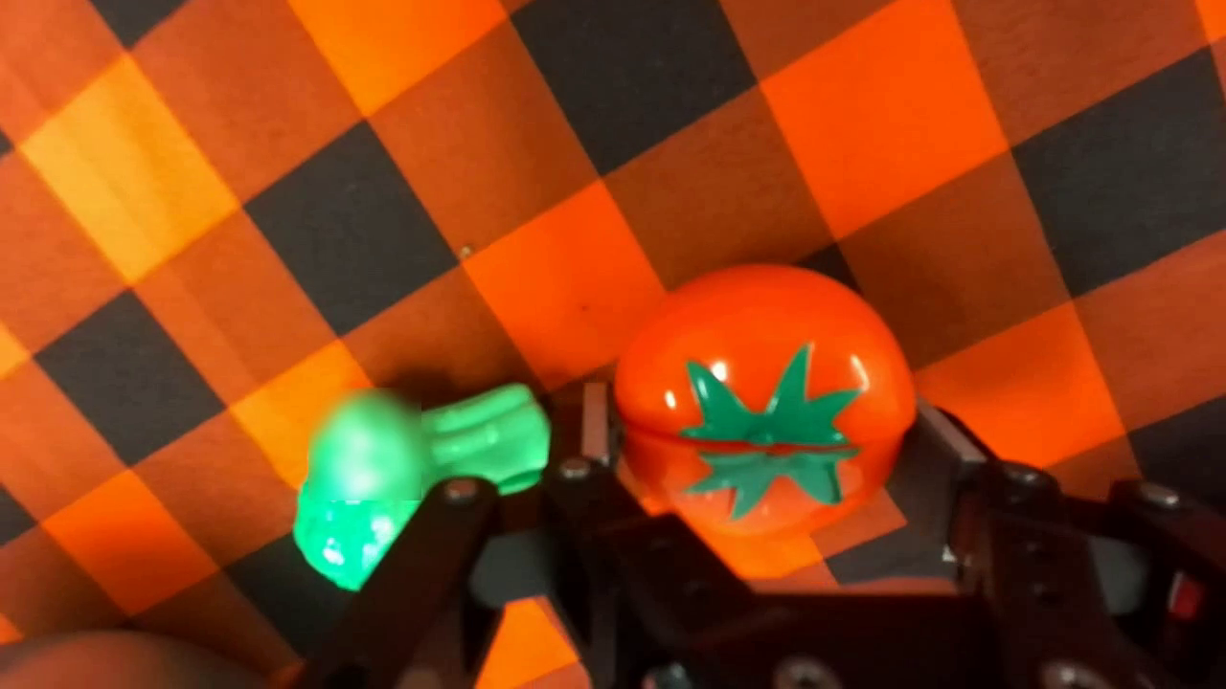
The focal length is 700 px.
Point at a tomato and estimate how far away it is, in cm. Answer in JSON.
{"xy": [763, 388], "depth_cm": 13.9}
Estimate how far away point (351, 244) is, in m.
0.175
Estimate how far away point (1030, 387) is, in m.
0.172
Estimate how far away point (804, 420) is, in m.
0.140
